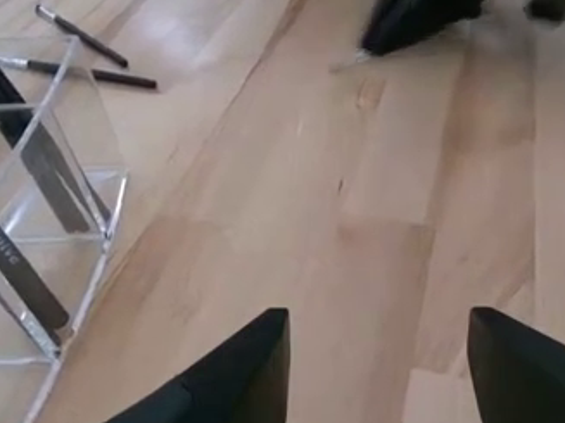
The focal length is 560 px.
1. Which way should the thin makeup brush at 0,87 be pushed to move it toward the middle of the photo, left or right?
right
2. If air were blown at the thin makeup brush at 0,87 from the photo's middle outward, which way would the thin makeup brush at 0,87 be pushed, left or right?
left
